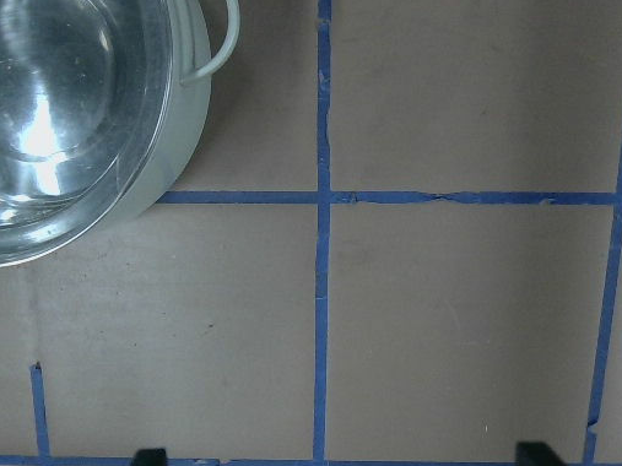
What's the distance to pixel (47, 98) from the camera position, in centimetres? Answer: 39.9
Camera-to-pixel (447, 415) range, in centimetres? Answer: 49.0
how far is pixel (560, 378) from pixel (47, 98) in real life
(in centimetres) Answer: 46.0
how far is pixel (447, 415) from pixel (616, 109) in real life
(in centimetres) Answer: 28.1
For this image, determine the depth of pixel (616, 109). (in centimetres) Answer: 44.7
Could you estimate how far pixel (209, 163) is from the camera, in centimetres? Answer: 45.1
